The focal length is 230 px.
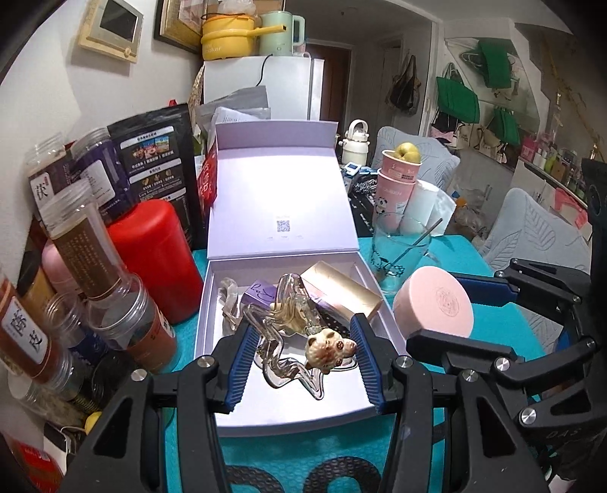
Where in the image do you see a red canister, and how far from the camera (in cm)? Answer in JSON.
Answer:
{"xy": [152, 257], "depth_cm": 22.0}

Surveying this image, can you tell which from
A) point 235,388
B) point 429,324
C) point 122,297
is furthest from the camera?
point 122,297

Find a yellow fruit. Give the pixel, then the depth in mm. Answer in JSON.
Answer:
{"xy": [408, 152], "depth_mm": 383}

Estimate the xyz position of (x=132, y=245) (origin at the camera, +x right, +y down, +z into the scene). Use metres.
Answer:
(-0.180, -0.012, 0.199)

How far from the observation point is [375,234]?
1.038 ft

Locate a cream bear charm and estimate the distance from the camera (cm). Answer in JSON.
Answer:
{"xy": [329, 351], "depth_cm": 8.8}

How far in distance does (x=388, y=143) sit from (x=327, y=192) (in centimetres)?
62.1

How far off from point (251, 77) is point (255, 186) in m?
0.73

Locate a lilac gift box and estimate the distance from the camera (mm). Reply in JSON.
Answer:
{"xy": [284, 196], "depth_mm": 360}

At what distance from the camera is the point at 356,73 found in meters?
2.67

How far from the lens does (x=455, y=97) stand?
3.940 ft

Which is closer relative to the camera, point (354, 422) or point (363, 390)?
point (354, 422)

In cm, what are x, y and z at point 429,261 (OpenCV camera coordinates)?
(25.6, 1.0, 41.9)

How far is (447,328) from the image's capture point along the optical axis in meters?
0.10

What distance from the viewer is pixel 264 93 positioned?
463 mm

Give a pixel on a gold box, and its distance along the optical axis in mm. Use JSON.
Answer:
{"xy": [341, 289], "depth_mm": 277}

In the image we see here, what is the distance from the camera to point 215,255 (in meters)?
0.31

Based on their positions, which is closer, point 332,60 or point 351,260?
point 351,260

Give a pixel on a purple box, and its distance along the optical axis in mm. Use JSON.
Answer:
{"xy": [260, 291], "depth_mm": 271}

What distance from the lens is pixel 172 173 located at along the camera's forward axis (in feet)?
0.97

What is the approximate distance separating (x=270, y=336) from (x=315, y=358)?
0.074ft

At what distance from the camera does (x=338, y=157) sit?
861 millimetres

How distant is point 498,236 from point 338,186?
1.580ft
